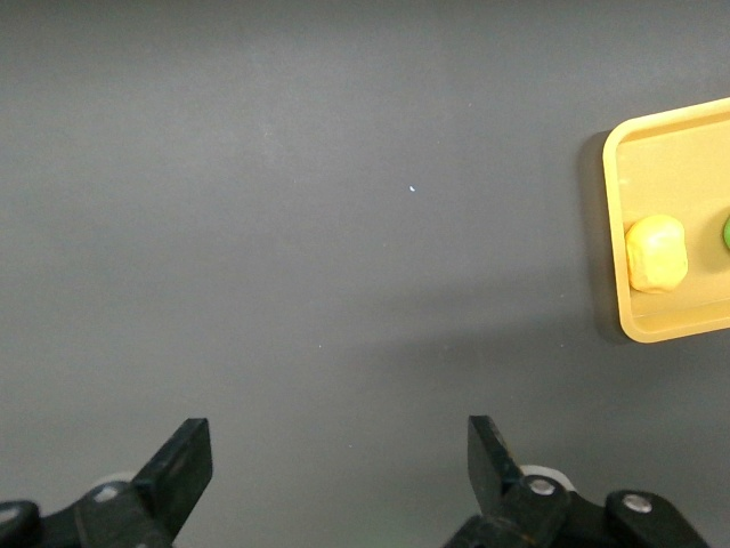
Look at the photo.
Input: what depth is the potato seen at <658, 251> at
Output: 486 mm
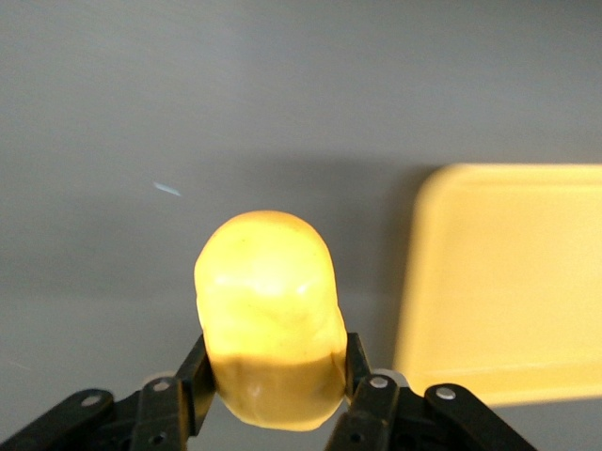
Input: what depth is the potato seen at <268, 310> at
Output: 123 mm
